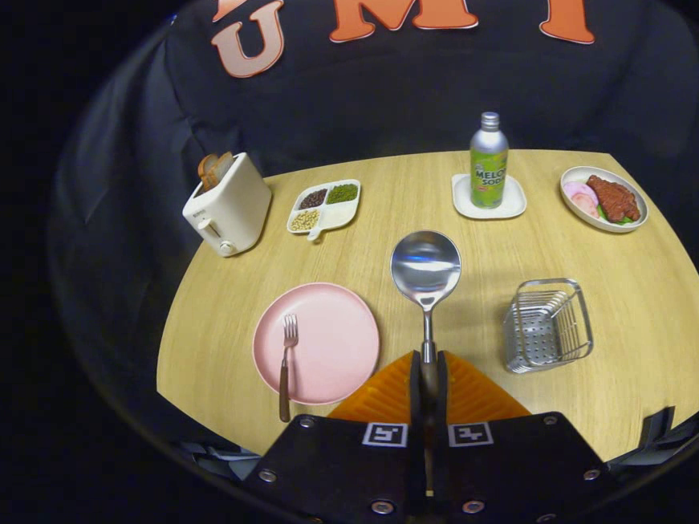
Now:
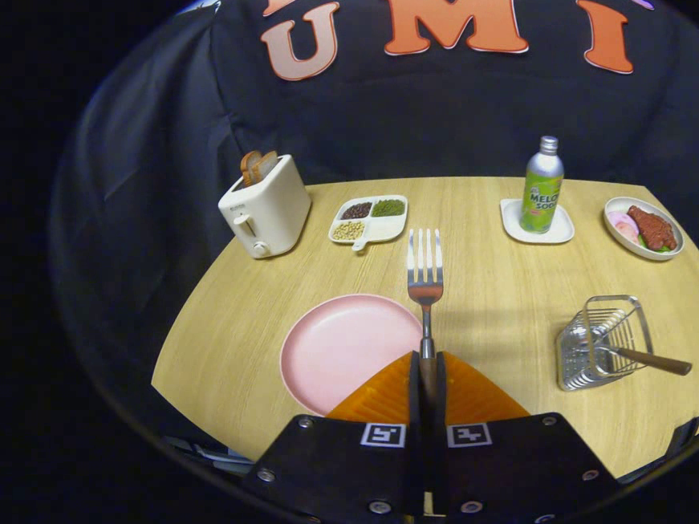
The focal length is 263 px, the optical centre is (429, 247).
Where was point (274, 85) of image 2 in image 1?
[227, 84]
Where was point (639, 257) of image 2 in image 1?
[597, 230]
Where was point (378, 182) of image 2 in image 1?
[334, 167]
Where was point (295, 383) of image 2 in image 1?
[269, 373]
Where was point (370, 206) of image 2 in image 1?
[325, 193]
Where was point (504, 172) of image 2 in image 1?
[458, 147]
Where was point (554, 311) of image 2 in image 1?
[502, 291]
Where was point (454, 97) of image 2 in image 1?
[402, 76]
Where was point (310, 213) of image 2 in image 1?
[272, 205]
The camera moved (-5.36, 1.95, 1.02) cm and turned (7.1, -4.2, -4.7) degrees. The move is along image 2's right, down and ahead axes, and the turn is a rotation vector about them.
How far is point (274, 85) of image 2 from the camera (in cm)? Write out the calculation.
Same point in image 1: (227, 84)
Lens distortion: too large to triangulate
Estimated depth ≈ 56.8 cm
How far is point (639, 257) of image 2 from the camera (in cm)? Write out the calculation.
Same point in image 1: (597, 230)
Lens distortion: too large to triangulate
Estimated depth ≈ 37.6 cm
